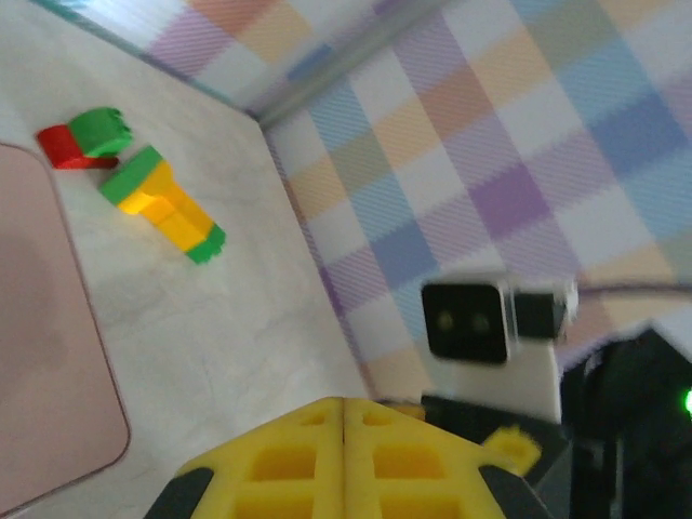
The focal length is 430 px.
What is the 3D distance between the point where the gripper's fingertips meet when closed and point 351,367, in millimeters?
545

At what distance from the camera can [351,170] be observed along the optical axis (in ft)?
2.364

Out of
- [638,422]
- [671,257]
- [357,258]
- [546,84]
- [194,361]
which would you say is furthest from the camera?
[357,258]

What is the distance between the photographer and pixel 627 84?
1.825 feet

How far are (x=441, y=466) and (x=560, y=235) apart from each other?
23.67 inches

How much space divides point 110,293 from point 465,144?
0.524 meters

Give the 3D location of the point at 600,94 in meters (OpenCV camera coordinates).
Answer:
(0.353, -0.225, 0.569)

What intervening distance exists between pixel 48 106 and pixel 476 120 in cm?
54.0

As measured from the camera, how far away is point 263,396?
0.433 m

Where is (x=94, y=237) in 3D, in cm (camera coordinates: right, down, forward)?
(-20.1, -1.9, 34.5)

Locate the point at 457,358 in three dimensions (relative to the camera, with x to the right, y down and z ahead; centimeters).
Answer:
(5.7, 4.7, 20.3)

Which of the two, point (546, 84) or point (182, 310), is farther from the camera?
point (546, 84)

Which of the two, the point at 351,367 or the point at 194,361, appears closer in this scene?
the point at 194,361

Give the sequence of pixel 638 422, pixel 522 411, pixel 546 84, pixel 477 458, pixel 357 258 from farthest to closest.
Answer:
pixel 357 258, pixel 546 84, pixel 638 422, pixel 522 411, pixel 477 458

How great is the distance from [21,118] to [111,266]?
137mm

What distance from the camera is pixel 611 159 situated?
1.847 ft

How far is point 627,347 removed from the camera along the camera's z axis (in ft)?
0.770

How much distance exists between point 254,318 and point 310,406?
16.03 inches

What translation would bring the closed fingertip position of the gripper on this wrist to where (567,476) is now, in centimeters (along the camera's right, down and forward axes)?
(7.8, 4.0, 5.3)

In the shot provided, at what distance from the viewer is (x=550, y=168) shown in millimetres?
594

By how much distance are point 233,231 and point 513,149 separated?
414 millimetres

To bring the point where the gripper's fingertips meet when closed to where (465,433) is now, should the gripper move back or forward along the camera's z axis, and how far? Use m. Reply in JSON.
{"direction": "forward", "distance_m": 0.094}

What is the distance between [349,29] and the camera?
67.3 centimetres

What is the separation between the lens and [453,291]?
201mm

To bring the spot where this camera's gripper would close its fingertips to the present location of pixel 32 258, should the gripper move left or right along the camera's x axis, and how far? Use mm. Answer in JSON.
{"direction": "left", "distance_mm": 151}

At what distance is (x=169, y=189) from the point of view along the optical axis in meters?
0.403

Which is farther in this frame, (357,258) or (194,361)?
(357,258)
